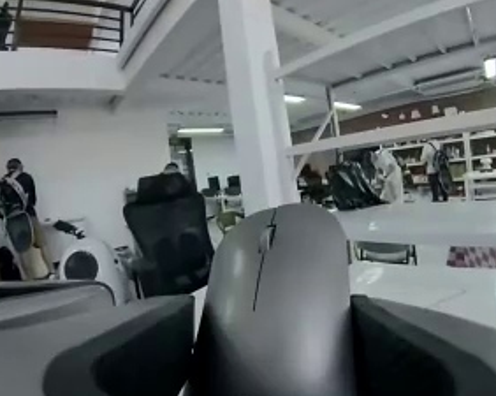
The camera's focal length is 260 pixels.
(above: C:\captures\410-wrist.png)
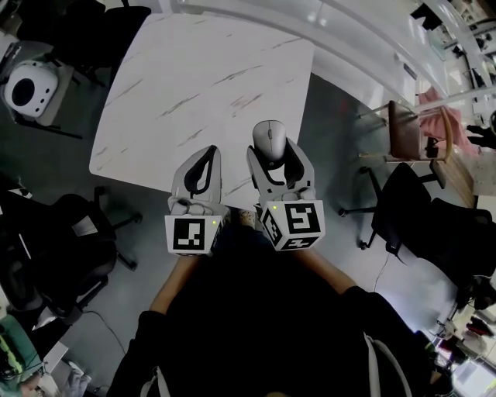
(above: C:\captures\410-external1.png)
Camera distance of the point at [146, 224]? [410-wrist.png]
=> approx. 1.51 m
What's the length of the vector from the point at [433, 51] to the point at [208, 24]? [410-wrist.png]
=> approx. 1.77 m
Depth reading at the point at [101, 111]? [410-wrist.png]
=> approx. 3.86 m
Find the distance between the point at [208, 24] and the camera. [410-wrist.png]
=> approx. 1.98 m
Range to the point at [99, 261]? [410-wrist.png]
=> approx. 1.27 m
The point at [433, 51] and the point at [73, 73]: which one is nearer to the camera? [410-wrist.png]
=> the point at [433, 51]
